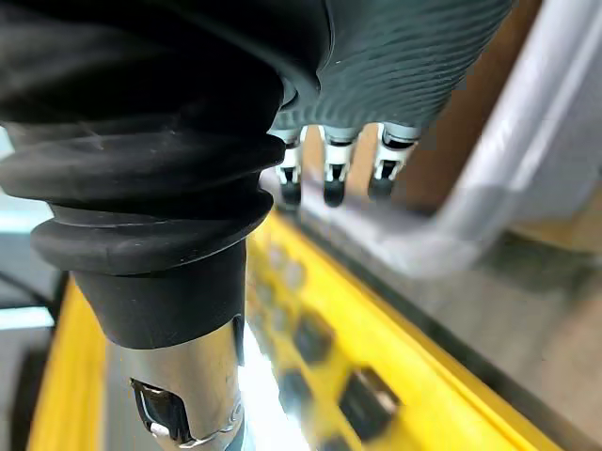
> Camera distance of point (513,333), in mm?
547 mm
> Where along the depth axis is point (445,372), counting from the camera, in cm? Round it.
46 cm
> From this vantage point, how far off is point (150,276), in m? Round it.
0.07 m
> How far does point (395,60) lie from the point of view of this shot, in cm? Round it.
6 cm
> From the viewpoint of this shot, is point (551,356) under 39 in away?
yes
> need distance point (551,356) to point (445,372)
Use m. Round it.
0.21 m
